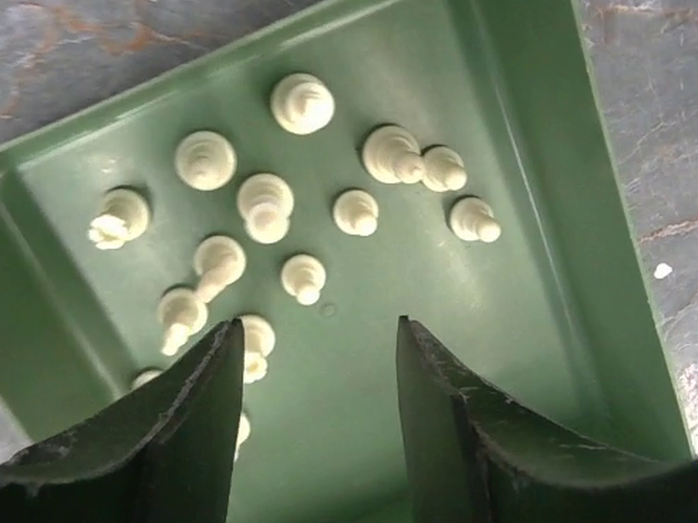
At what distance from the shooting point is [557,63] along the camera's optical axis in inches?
6.82

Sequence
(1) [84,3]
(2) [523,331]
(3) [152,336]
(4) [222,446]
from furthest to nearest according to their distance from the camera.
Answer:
(2) [523,331], (3) [152,336], (1) [84,3], (4) [222,446]

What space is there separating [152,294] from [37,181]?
55 mm

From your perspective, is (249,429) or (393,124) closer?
(393,124)

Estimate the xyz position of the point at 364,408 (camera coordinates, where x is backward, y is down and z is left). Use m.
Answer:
(-0.247, 0.059, -0.006)

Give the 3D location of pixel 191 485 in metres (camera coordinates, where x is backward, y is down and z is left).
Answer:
(-0.081, 0.030, 0.021)

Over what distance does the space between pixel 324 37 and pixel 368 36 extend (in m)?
0.01

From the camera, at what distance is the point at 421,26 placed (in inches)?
8.13

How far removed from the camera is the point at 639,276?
7.20 inches

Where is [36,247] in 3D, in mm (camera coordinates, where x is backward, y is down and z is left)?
(-208, -5, 108)

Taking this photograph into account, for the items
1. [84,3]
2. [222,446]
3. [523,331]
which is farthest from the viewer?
[523,331]

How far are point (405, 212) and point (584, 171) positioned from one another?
64mm

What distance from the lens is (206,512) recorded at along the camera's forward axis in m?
0.09

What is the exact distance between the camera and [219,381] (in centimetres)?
10.5

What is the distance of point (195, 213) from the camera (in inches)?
8.41

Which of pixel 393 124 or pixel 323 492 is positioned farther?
pixel 323 492

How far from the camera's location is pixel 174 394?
0.313ft

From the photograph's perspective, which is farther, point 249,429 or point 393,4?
point 249,429

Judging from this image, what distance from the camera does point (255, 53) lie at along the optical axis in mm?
199

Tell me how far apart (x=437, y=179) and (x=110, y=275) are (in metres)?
0.12

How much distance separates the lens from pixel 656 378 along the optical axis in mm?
204

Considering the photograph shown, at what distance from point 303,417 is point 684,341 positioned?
0.535 feet

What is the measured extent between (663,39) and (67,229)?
221 millimetres
